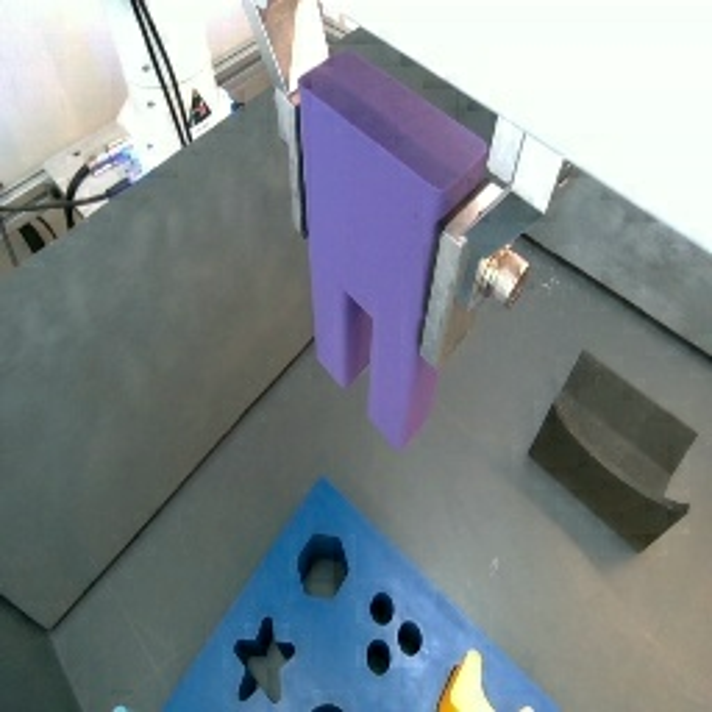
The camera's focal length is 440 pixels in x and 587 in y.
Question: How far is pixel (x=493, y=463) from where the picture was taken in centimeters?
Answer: 45.6 cm

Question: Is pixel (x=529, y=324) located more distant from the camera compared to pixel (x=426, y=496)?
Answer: Yes

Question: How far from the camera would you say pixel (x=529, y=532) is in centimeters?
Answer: 42.1 cm

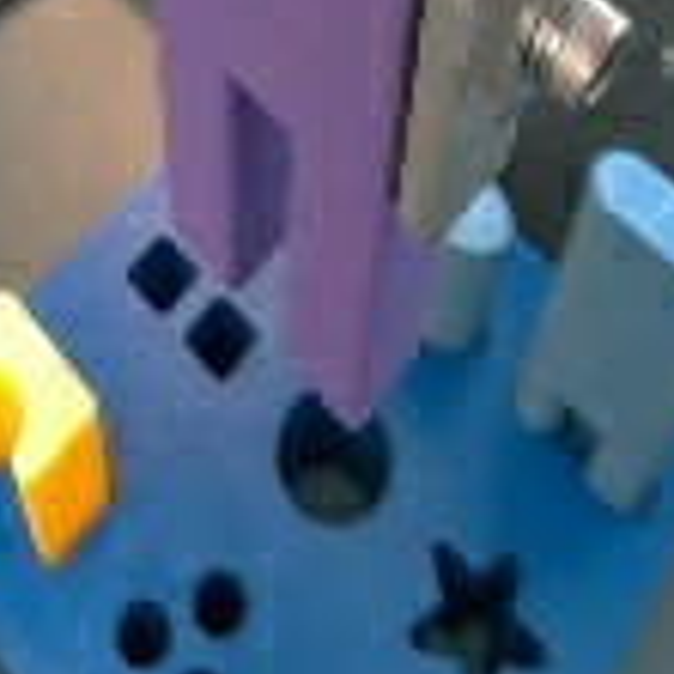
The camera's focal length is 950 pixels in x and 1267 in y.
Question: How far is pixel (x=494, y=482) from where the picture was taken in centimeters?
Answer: 35.6 cm

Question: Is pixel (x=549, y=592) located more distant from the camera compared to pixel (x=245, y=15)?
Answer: Yes

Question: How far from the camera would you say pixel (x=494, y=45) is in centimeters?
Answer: 11.0 cm

